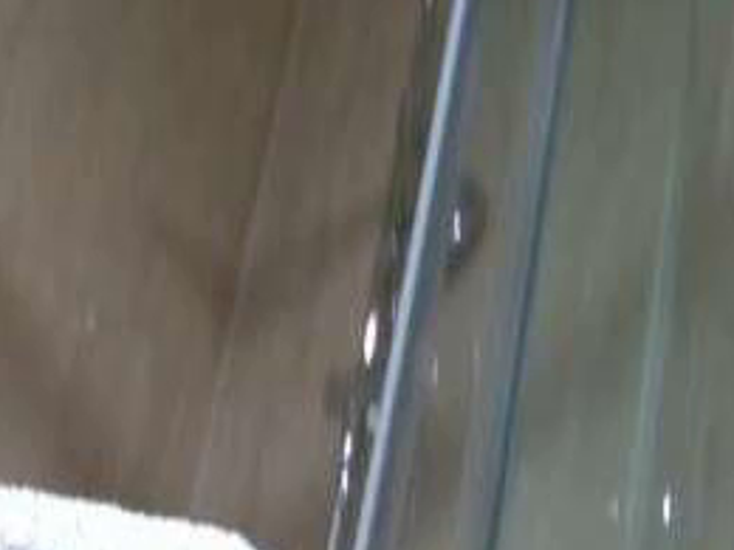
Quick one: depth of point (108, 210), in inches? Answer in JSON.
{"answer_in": 48}
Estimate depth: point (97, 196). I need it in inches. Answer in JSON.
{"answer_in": 48}
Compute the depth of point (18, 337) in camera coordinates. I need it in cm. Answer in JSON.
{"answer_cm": 116}
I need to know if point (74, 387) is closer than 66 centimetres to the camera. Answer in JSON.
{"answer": false}
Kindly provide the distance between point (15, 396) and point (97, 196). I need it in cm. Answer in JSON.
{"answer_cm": 23}
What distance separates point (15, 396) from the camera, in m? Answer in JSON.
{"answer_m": 1.15}
